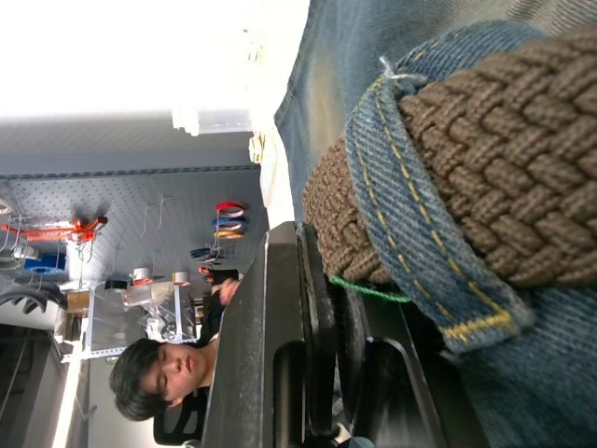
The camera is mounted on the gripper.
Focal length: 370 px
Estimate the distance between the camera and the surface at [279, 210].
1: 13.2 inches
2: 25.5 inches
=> 2
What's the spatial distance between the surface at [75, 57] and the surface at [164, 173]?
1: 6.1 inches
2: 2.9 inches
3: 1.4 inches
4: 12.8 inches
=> 4
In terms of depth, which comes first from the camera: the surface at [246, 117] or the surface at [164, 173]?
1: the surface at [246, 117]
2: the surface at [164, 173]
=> 1
